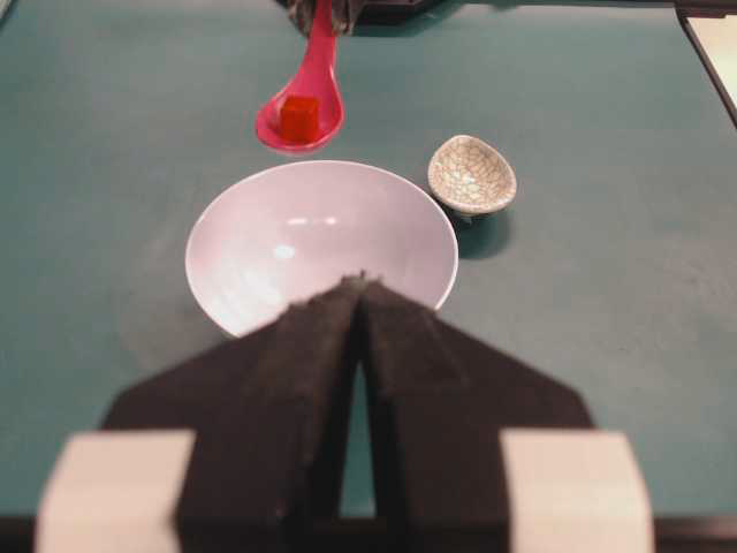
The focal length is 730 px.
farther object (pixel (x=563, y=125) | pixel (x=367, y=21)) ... Pixel (x=367, y=21).
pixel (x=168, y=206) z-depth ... 52.2 centimetres.
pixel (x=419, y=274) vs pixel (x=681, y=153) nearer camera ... Pixel (x=419, y=274).
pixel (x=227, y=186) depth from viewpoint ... 53.6 centimetres.
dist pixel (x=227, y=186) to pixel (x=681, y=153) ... 34.9 centimetres.
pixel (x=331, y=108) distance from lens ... 35.0 centimetres.
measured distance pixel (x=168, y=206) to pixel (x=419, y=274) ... 19.4 centimetres.
